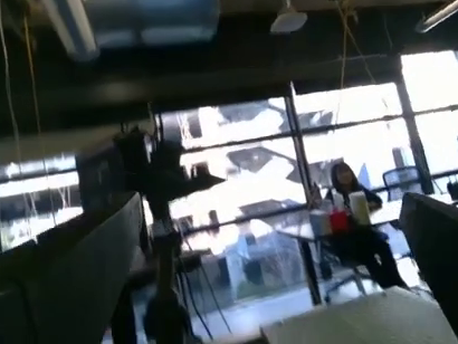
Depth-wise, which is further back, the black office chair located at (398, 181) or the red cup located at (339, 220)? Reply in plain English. Of the black office chair located at (398, 181) and the red cup located at (339, 220), the more distant from the viewpoint is the black office chair.
